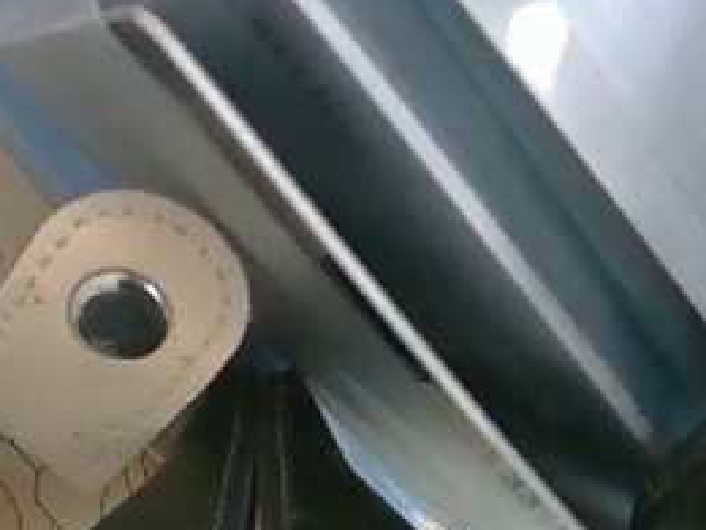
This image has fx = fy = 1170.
(1) Depth to point (232, 305), please. (Unit: centimetres) Digits only.
Solution: 11.7
(2) Depth of the grey card @ (294, 129) from the viewer, in centimetres? Digits only.
Solution: 9.0
(3) Given 4 centimeters, is point (549, 118) nearer the camera than that? (yes/no)
Solution: no
(4) What's the distance between the grey card @ (294, 129) and point (164, 91), in centimetres? Digits only.
Solution: 1.3
